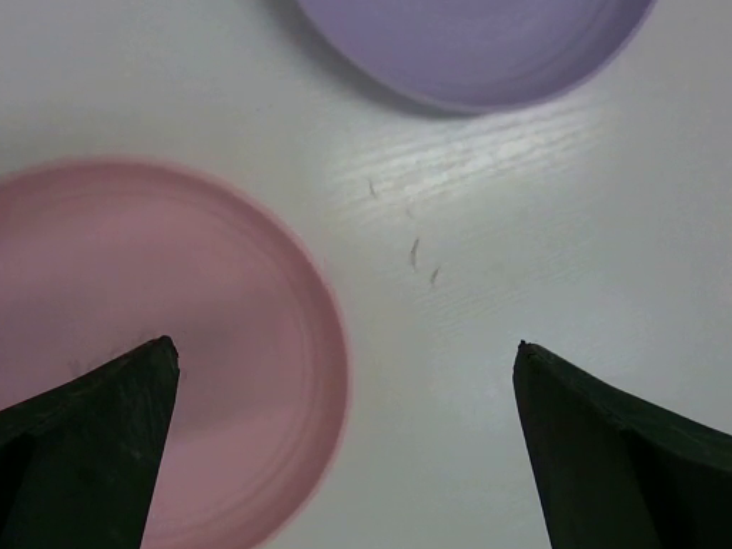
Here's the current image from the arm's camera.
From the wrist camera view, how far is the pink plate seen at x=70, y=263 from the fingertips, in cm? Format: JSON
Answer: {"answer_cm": 16.0}
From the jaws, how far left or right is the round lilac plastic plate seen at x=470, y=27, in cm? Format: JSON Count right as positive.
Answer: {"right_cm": 5.3}
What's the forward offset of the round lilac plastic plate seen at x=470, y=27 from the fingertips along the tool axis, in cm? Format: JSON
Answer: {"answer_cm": 18.2}
